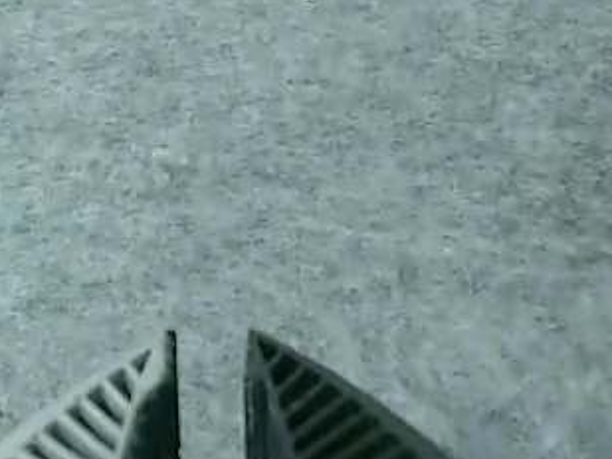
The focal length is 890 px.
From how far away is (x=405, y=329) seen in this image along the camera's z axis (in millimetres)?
252

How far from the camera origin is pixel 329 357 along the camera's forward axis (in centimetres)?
24.7

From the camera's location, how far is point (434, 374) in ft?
0.80

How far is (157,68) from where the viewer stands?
32.3cm

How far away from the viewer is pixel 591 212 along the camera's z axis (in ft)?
0.90

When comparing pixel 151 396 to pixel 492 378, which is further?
pixel 492 378

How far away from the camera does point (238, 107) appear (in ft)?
1.01

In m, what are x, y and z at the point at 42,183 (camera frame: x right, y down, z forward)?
(-0.087, -0.015, 0.293)

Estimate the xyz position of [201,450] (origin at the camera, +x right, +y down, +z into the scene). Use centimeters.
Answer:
(-2.7, 5.8, 23.3)

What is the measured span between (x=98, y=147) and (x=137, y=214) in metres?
0.03

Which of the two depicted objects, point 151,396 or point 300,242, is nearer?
point 151,396

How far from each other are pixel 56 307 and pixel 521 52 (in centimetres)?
18.3

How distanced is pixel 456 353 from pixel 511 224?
49 mm

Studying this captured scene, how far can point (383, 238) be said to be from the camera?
0.27 meters

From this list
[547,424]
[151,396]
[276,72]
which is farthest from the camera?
[276,72]

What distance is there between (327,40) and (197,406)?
0.15 meters

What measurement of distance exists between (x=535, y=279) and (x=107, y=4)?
19.8 centimetres

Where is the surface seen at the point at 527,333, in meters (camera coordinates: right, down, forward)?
(0.061, 0.029, 0.250)

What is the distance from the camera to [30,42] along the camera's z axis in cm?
33.7

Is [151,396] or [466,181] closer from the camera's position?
[151,396]

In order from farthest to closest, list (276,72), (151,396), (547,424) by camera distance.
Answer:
(276,72) → (547,424) → (151,396)

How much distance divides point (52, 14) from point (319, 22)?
105mm

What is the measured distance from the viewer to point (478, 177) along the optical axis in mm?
285
